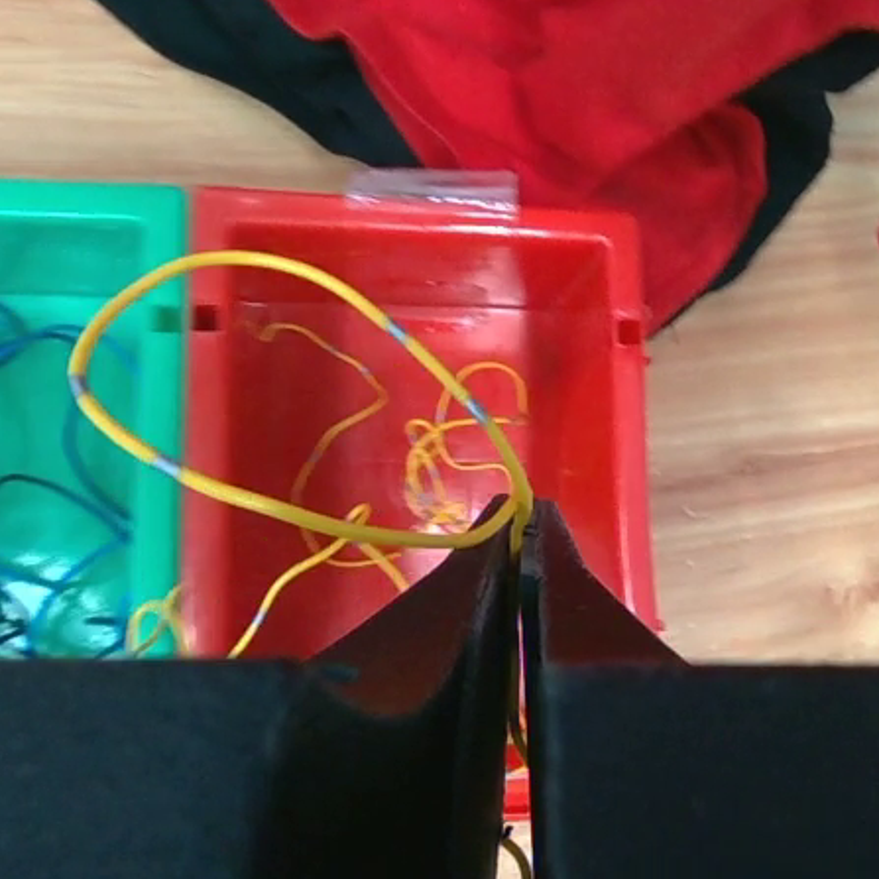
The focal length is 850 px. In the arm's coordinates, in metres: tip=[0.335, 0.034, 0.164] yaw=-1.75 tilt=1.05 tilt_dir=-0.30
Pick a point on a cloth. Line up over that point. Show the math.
Cloth: at (557, 59)
Where the gripper would land: (452, 538)
Gap right in the image ~ 0.025 m
Gap up in the image ~ 0.148 m
Image right, in the arm's axes = (cos(yaw), sin(yaw)) = (cos(-1.75), sin(-1.75)) = (-0.178, -0.984)
Image up, in the arm's axes = (-sin(yaw), cos(yaw)) = (0.984, -0.178)
Move = gap right * image right + gap up * image up = 0.025 * (-0.178, -0.984) + 0.148 * (0.984, -0.178) = (0.141, -0.051) m
Goal = tip + move = (0.335, 0.034) + (0.141, -0.051) = (0.476, -0.017) m
Distance to move = sqrt(0.141**2 + (-0.051)**2) = 0.150 m
Lined up before the move (within 0.02 m)? 0.150 >= 0.02, so no
